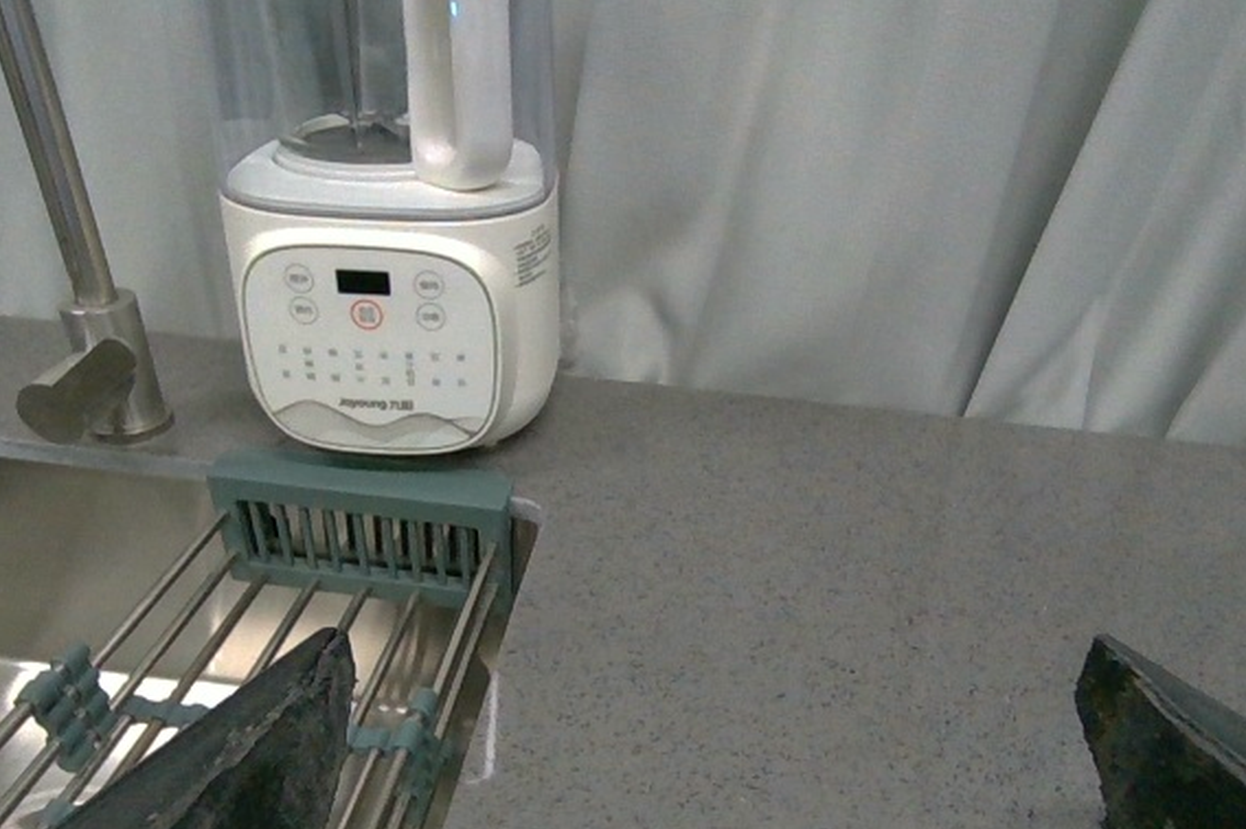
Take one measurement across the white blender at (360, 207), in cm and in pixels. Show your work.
Physical size ≈ 18.7 cm
Edges: (222, 207), (556, 207)
Size in pixels = 556 - 222 = 334 px
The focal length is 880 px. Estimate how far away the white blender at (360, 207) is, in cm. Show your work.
Depth = focal length * physical size / size in pixels = 880 * 18.7 / 334 = 49.3 cm
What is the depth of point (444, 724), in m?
0.447
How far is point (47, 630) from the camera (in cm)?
63.8
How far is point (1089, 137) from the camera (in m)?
0.552
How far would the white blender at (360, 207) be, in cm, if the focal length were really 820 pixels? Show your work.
Depth = focal length * physical size / size in pixels = 820 * 18.7 / 334 = 45.9 cm
